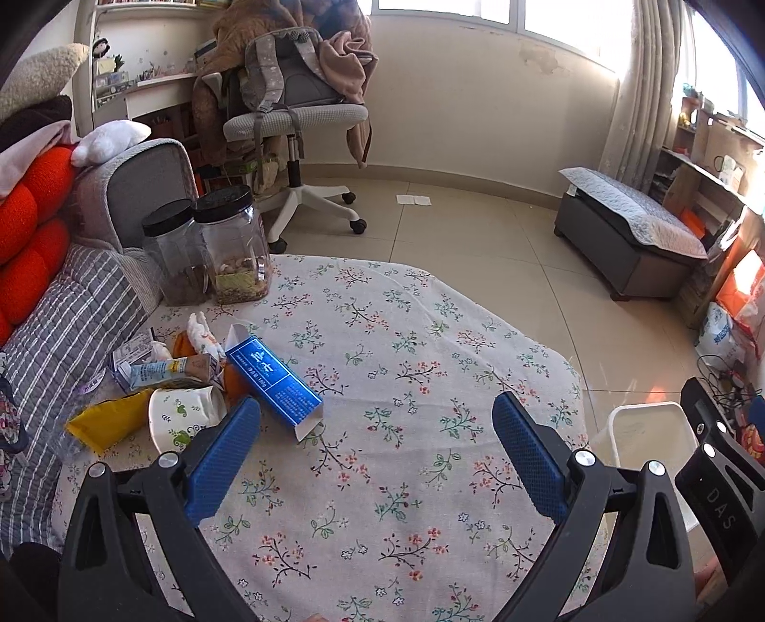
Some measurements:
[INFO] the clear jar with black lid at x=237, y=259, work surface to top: 6.4 inches
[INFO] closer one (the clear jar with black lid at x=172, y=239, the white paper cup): The white paper cup
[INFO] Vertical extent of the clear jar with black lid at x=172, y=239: 6.2 inches
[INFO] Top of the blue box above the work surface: 2.7 inches
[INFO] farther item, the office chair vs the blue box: The office chair
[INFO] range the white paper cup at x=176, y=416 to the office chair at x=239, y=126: 32.2 inches
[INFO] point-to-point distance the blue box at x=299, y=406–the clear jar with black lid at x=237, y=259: 10.1 inches
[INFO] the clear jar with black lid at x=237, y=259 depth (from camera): 15.3 inches
